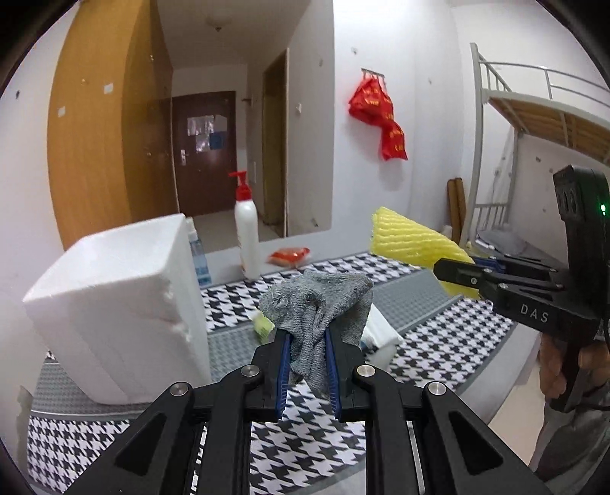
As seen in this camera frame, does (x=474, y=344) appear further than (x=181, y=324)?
Yes

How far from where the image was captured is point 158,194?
6.285 feet

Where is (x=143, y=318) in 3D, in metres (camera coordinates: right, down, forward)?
(-0.130, 0.042, 0.151)

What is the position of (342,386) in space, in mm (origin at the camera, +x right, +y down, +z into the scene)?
(13, 43, 75)

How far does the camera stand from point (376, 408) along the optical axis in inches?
2.40

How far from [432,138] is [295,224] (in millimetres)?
1495

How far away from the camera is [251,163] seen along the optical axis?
3210mm

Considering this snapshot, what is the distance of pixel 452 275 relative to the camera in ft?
0.53

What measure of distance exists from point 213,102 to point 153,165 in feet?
6.51

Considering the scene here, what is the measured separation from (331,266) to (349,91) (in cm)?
133.0

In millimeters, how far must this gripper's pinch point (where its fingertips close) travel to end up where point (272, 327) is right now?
167

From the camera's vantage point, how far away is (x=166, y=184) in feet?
7.93

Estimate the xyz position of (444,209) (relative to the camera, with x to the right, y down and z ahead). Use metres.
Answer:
(1.411, -0.563, 2.065)

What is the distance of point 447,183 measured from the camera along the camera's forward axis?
76.14 inches

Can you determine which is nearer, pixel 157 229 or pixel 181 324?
pixel 181 324

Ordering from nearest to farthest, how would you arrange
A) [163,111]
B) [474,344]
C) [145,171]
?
[474,344] → [145,171] → [163,111]

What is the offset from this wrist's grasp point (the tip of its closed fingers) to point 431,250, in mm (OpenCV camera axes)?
(102, -47, 42)

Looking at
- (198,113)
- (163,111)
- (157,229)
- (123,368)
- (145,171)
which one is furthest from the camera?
(198,113)

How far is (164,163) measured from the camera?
2.31m

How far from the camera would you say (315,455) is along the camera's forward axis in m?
0.17

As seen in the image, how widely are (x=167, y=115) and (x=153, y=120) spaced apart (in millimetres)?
1177

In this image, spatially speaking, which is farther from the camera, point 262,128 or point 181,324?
point 262,128

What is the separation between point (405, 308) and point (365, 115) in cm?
136.6

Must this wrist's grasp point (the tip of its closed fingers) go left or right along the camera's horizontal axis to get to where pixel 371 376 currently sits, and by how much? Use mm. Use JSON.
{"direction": "right", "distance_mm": 23}

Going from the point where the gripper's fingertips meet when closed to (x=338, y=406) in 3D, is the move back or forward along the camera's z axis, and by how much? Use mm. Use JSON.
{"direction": "back", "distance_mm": 61}

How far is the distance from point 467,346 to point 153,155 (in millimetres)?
2506

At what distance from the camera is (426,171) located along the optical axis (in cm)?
174.0
